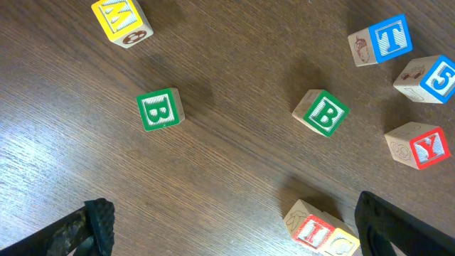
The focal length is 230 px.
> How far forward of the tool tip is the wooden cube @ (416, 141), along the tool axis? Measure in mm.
104 millimetres
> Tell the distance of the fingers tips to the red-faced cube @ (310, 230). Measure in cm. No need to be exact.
15 centimetres
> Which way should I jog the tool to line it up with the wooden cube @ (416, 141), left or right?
Right
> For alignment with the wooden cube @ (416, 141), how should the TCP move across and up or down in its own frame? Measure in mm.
Right: 165 millimetres, then down: 26 millimetres
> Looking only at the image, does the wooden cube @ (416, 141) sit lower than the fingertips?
No
